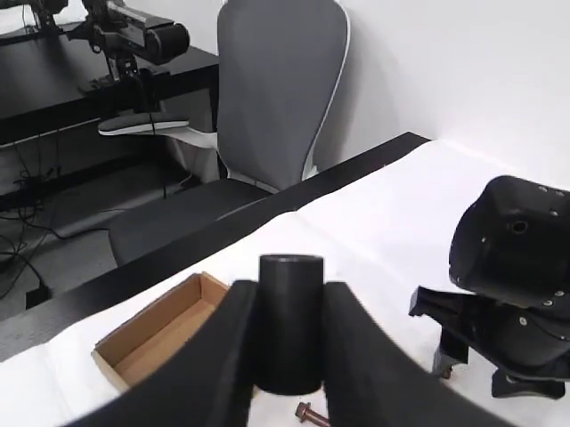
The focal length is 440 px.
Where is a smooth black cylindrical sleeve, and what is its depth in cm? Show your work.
Location: (289, 348)
Edges: (287, 395), (289, 254)
Apparent size = sqrt((289 - 287)**2 + (395 - 254)**2) = 141 px
Actual size ~ 3.3 cm
Depth = focal length * actual size / apparent size = 440 * 3.3 / 141 = 10.3 cm
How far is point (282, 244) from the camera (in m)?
0.664
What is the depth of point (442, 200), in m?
0.741
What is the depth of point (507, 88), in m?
0.784
